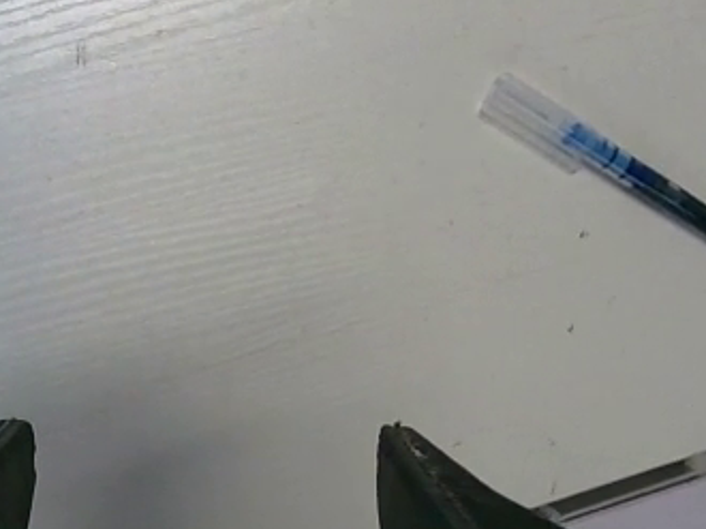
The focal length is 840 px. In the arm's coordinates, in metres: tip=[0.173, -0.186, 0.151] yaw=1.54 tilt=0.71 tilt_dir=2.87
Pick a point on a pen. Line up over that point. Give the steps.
Pen: pixel (520, 112)
Where the gripper would land: (134, 313)
Error right in the picture ~ 0.135 m
Error up in the picture ~ 0.068 m
Picture right, in the arm's axes = (cos(yaw), sin(yaw)) = (cos(1.54), sin(1.54)) = (0.031, 1.000)
Picture up, in the arm's axes = (-sin(yaw), cos(yaw)) = (-1.000, 0.031)
Move = error right * picture right + error up * picture up = 0.135 * (0.031, 1.000) + 0.068 * (-1.000, 0.031) = (-0.064, 0.137) m
New position = tip + move = (0.173, -0.186) + (-0.064, 0.137) = (0.109, -0.049) m
Distance to move = sqrt((-0.064)**2 + 0.137**2) = 0.151 m
Lined up before moving (within 0.02 m)? 0.151 >= 0.02, so no
